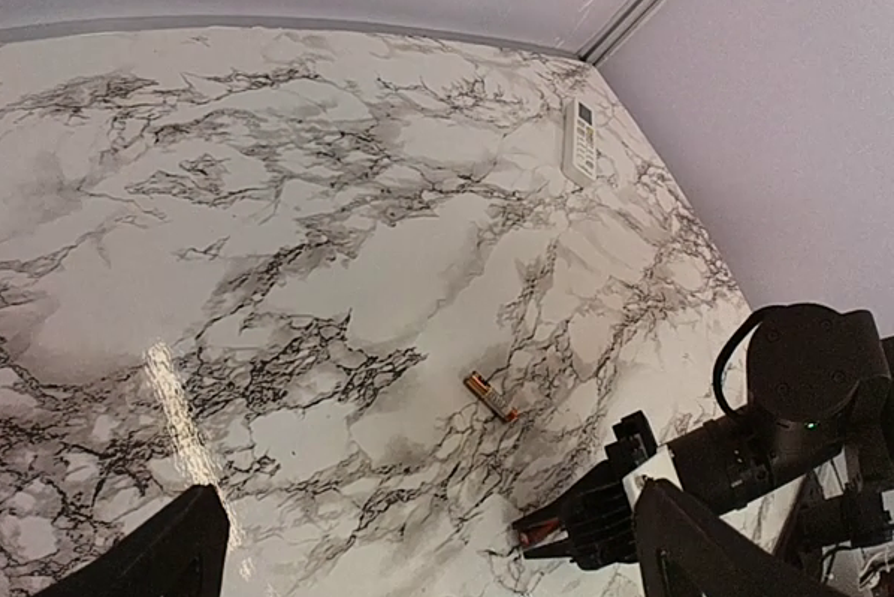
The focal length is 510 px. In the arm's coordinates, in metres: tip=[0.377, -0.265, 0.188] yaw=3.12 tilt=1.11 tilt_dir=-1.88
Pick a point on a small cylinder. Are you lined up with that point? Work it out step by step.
Small cylinder: at (491, 397)
Where the gripper would land if lowered vertically: (257, 538)
Gap right in the picture ≈ 0.144 m
Gap up in the picture ≈ 0.103 m
Picture right, in the arm's axes = (cos(yaw), sin(yaw)) = (cos(3.12), sin(3.12)) = (-1.000, 0.022)
Picture up, in the arm's axes = (-sin(yaw), cos(yaw)) = (-0.022, -1.000)
Move = gap right · picture right + gap up · picture up = 0.144 · (-1.000, 0.022) + 0.103 · (-0.022, -1.000) = (-0.146, -0.100) m
New position = tip + move = (0.377, -0.265) + (-0.146, -0.100) = (0.231, -0.365) m
Distance to move = √((-0.146)² + (-0.100)²) = 0.177 m
Lined up (within 0.02 m)? 0.177 ≥ 0.02, so no
